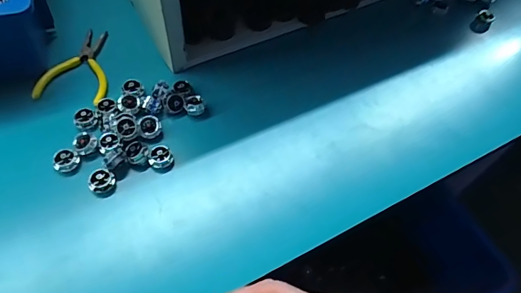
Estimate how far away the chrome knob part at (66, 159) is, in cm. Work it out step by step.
Edges: (52, 161), (81, 161)
Real size parallel to the image plane ≈ 3.0 cm
Apparent size = 81 − 52 = 29 px
Focal length ≈ 420 px
Depth = focal length × real size ÷ apparent size = 420 × 3.0 ÷ 29 = 43.4 cm
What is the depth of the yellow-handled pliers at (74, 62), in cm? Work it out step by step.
Edges: (32, 88), (107, 88)
Real size parallel to the image plane ≈ 9.2 cm
Apparent size = 107 − 32 = 75 px
Depth = focal length × real size ÷ apparent size = 420 × 9.2 ÷ 75 = 51.5 cm
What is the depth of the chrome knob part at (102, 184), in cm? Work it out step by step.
Edges: (102, 168), (102, 197)
Real size parallel to the image plane ≈ 2.9 cm
Apparent size = 197 − 168 = 29 px
Depth = focal length × real size ÷ apparent size = 420 × 2.9 ÷ 29 = 42.0 cm
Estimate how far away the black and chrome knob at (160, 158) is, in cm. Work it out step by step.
Edges: (147, 159), (174, 159)
Real size parallel to the image plane ≈ 2.8 cm
Apparent size = 174 − 147 = 27 px
Depth = focal length × real size ÷ apparent size = 420 × 2.8 ÷ 27 = 43.6 cm
